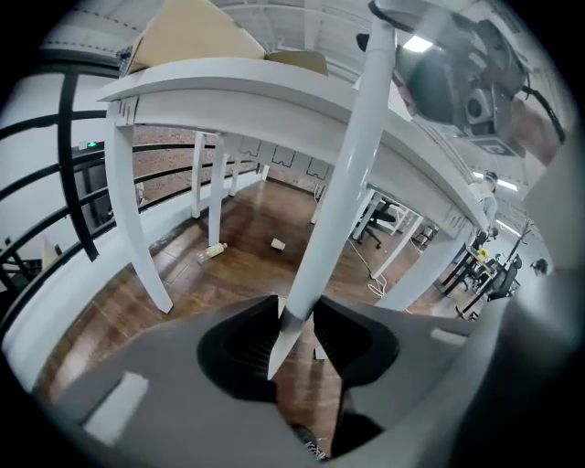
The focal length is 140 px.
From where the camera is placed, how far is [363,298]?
0.935 metres

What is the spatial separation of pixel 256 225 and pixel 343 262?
0.908m

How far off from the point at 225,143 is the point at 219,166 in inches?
8.35

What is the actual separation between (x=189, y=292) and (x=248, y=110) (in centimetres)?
79.6

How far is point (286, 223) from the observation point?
60.59 inches

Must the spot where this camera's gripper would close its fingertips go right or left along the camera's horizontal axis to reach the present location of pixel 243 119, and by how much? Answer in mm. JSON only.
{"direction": "left", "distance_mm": 57}

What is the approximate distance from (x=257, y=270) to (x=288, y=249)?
361mm

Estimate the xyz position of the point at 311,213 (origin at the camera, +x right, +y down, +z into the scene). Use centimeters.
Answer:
(27.8, -24.4, 210.1)

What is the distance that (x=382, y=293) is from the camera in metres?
1.029

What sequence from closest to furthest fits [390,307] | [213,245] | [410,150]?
[410,150] < [390,307] < [213,245]

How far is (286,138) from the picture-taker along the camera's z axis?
0.410 ft

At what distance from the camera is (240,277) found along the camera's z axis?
2.521ft

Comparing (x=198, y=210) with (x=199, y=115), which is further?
(x=198, y=210)

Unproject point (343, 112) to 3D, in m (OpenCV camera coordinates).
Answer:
(0.042, -0.099, 0.092)

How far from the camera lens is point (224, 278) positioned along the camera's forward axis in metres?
0.718

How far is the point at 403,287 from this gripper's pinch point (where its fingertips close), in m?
0.337

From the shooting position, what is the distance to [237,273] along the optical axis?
779 mm

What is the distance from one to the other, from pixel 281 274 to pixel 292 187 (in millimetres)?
2429

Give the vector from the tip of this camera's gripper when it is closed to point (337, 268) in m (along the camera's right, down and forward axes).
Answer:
(0.386, 0.292, 1.055)

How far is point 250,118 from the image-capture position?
0.110 m

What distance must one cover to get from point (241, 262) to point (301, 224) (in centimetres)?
94.3

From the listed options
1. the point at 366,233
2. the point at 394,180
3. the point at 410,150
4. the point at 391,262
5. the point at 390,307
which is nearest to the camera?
the point at 410,150

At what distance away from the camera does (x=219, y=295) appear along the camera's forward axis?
623mm

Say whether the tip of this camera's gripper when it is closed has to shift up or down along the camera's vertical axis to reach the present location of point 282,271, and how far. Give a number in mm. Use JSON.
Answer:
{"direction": "down", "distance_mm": 241}

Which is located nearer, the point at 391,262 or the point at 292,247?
the point at 292,247

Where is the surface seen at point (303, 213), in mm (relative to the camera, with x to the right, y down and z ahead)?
(157, -231, 1992)
